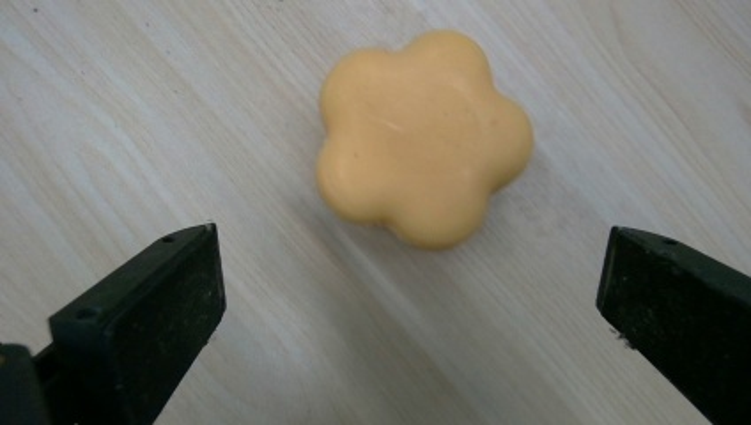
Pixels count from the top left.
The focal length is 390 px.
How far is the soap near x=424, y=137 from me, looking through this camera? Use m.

0.108 m

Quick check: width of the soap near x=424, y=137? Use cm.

5.8 cm

